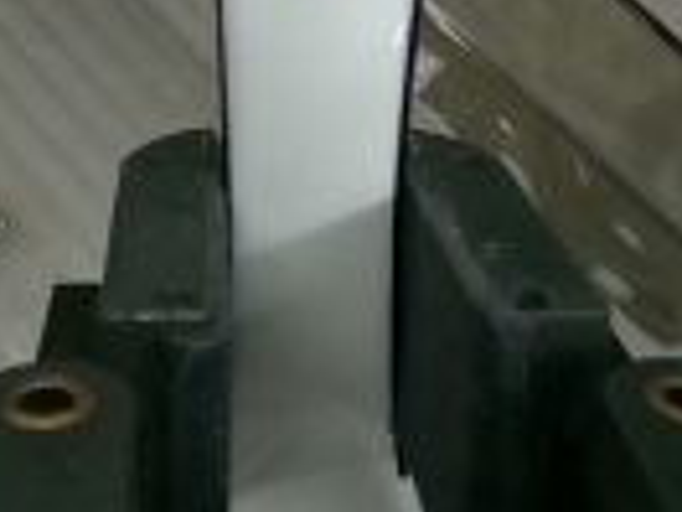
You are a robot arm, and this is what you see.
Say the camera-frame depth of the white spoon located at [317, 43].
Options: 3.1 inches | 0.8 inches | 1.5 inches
3.1 inches
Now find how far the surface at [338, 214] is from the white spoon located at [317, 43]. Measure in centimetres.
1.3 centimetres.
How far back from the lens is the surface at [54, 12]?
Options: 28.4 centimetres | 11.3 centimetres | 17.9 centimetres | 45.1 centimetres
28.4 centimetres
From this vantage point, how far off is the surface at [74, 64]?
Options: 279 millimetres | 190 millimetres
279 millimetres
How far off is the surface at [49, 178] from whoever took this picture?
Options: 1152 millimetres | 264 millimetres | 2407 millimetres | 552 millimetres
264 millimetres
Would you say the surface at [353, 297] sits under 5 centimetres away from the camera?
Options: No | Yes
No
